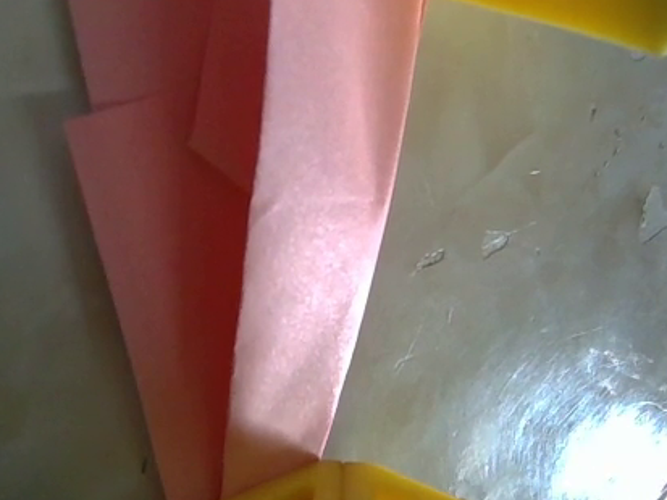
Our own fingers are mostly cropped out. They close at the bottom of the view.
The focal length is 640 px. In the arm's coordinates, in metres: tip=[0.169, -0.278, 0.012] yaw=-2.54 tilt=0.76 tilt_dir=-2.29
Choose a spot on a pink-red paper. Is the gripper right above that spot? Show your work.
Pink-red paper: pixel (246, 41)
Going straight down, the gripper lands at: (332, 491)
Error right in the picture ≈ -0.016 m
Error up in the picture ≈ 0.063 m
Picture right, in the arm's axes = (cos(yaw), sin(yaw)) = (cos(-2.54), sin(-2.54)) = (-0.824, -0.566)
Picture up, in the arm's axes = (-sin(yaw), cos(yaw)) = (0.566, -0.824)
Move = error right × picture right + error up × picture up = -0.016 × (-0.824, -0.566) + 0.063 × (0.566, -0.824) = (0.049, -0.043) m
Goal = tip + move = (0.169, -0.278) + (0.049, -0.043) = (0.218, -0.321) m
Distance to move = √(0.049² + (-0.043)²) = 0.065 m
Lined up (within 0.02 m)? 0.065 ≥ 0.02, so no
